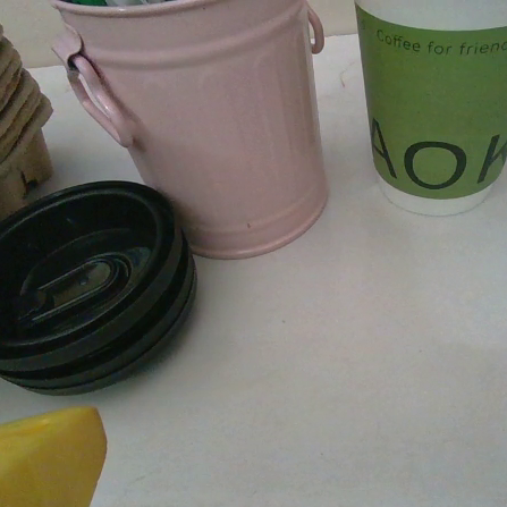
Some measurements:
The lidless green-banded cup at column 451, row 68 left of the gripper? Nope.
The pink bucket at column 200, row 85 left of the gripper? Yep.
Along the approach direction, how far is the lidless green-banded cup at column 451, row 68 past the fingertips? About 10.6 cm.
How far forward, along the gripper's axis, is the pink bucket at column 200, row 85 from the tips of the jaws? About 9.5 cm.
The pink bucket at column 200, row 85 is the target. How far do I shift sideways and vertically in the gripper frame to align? Left 4.3 cm, up 6.1 cm.
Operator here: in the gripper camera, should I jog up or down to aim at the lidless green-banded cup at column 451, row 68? Up.
